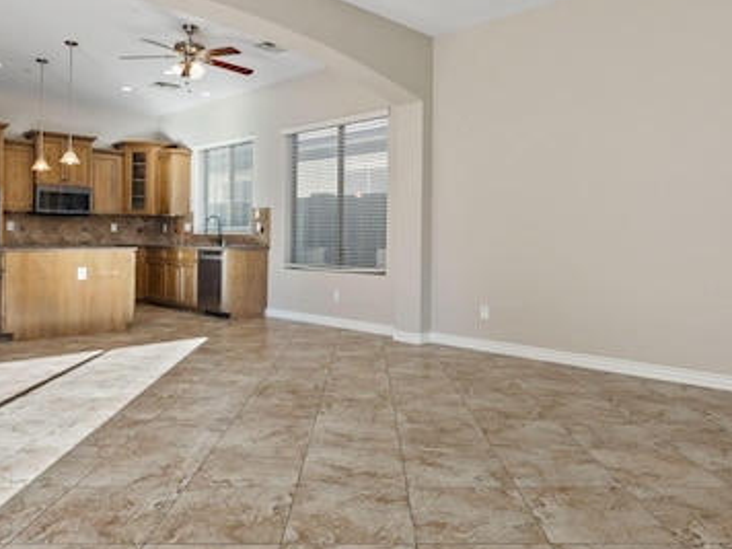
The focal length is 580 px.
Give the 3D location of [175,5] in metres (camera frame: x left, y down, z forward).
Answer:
(1.36, -1.94, 4.11)

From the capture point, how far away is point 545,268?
512 centimetres

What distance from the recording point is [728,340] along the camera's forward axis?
13.6 feet

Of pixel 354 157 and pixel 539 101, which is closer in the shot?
pixel 539 101

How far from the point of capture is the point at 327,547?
2.06 m

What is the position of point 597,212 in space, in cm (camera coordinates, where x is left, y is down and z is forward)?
(-192, -52, 478)

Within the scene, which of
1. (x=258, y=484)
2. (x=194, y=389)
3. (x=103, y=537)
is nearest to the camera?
(x=103, y=537)

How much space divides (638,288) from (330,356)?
8.68ft

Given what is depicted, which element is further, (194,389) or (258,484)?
(194,389)

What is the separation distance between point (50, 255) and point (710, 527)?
6.01 metres

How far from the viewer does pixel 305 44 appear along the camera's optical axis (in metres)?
4.82

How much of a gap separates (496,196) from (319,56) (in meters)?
2.06

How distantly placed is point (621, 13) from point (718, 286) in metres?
2.27

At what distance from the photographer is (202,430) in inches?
129

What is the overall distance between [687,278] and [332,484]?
10.5 feet

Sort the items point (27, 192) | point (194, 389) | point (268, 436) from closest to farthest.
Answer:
point (268, 436)
point (194, 389)
point (27, 192)

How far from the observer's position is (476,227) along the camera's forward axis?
5608mm

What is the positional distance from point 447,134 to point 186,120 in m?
5.45

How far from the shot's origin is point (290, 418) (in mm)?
3505

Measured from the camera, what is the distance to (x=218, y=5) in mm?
4136

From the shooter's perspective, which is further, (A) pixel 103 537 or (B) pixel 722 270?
(B) pixel 722 270

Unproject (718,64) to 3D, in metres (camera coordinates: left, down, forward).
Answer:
(-2.55, -1.52, 4.10)

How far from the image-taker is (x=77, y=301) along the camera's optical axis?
6201 millimetres
